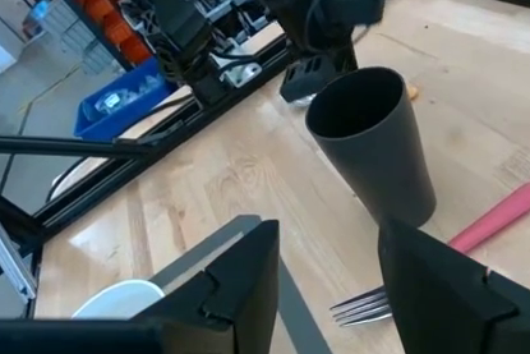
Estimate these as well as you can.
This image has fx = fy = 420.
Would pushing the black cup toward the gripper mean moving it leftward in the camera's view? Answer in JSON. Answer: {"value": "yes"}
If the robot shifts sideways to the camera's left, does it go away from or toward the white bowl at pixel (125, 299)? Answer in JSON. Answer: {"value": "toward"}
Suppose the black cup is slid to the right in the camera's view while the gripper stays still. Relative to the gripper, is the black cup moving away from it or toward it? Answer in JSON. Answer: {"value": "away from it"}
